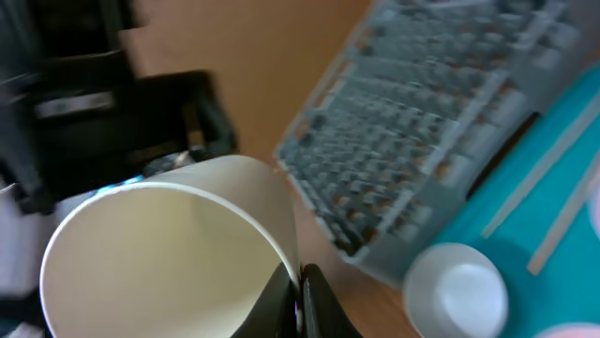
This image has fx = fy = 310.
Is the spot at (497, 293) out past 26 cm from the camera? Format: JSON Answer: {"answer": true}
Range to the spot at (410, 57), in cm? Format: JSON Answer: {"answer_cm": 67.1}
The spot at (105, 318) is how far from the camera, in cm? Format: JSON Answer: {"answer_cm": 10.2}
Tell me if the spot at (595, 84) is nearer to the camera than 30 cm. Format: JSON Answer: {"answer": false}
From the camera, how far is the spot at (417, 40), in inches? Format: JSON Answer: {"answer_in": 26.1}
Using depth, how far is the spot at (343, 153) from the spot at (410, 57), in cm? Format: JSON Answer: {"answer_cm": 25.7}
